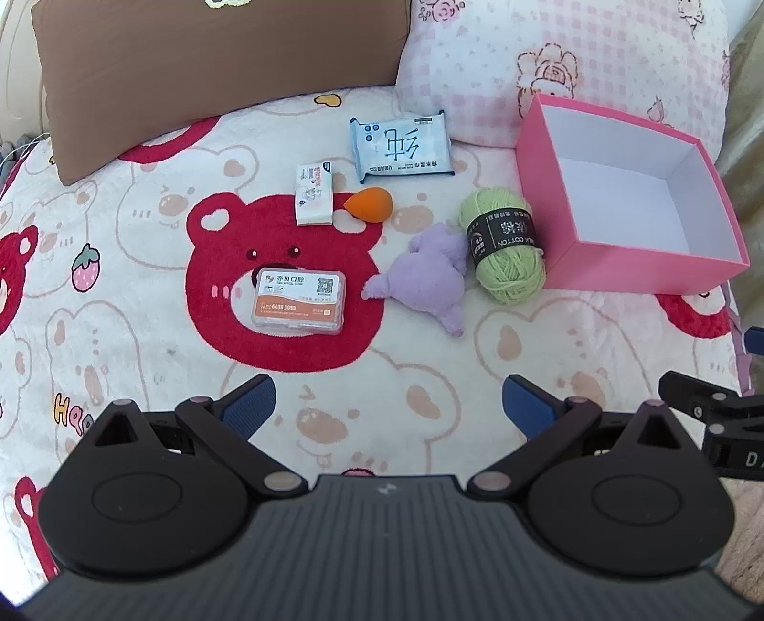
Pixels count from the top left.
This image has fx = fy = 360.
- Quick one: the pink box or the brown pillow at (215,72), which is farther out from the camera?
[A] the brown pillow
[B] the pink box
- [A]
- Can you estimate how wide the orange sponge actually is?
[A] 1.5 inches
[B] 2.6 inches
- [A]
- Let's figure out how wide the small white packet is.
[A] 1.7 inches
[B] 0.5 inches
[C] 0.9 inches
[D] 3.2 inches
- [A]
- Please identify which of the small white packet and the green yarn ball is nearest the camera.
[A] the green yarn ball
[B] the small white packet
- [A]
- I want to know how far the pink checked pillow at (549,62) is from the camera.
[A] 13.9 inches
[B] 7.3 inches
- [A]
